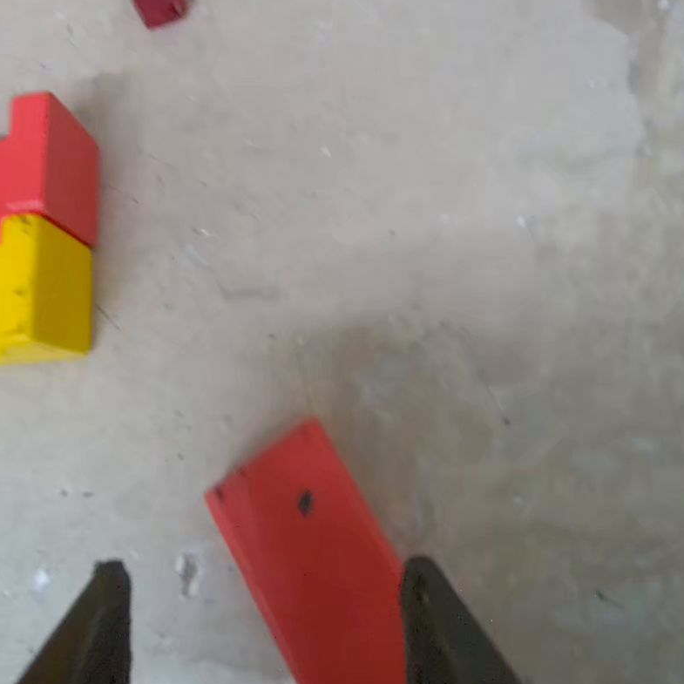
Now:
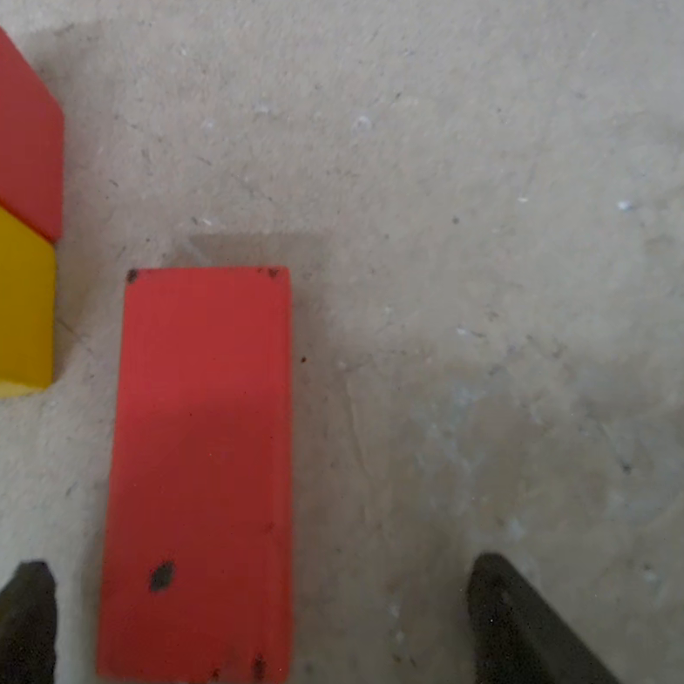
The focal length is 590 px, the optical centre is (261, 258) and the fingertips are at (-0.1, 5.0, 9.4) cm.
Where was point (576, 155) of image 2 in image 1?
[489, 181]
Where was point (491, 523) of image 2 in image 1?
[404, 458]
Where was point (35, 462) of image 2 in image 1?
[78, 408]
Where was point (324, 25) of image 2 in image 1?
[299, 75]
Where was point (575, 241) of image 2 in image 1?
[482, 249]
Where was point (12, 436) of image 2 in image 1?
[62, 389]
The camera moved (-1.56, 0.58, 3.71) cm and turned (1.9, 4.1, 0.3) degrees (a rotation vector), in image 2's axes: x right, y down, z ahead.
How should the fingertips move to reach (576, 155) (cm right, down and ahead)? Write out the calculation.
Same point in image 1: (489, 181)
Lens distortion: small
With the camera's turn undone = (489, 181) rotated by (-1.9, -4.1, -0.3) degrees = (441, 201)
Shift in x = 441 - 576 = -135 px
Pixels from centre = 441 - 261 = 180 px
Depth = (focal length · move right - pixels from centre · move ahead) / shift = (590 · (-1.56) - 180 · 3.71) / (-135) = (-920.4 - 667.8) / (-135) = -1588.2 / (-135) = 11.8 cm
Right of the camera ≈ 6.3 cm
Down from the camera ≈ -1.9 cm
From the fingertips = (right, down, depth) - fingertips = (6.3, -1.9, 11.8) - (-0.1, 5.0, 9.4) = (6.4, -6.9, 2.4) cm
Would the fingertips close on that exact spot? no
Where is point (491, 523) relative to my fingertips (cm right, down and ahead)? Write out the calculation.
Same point in image 1: (404, 458)
Lens distortion: small
With the camera's turn undone = (404, 458) rotated by (-1.9, -4.1, -0.3) degrees = (362, 476)
Shift in x = 362 - 491 = -129 px
Pixels from centre = 362 - 261 = 101 px
Depth = (focal length · move right - pixels from centre · move ahead) / shift = (590 · (-1.56) - 101 · 3.71) / (-129) = (-920.4 - 374.71) / (-129) = -1295.11 / (-129) = 10.0 cm
Right of the camera ≈ 4.0 cm
Down from the camera ≈ 4.2 cm
From the fingertips = (right, down, depth) - fingertips = (4.0, 4.2, 10.0) - (-0.1, 5.0, 9.4) = (4.1, -0.8, 0.6) cm
Would the fingertips close on that exact spot? maybe
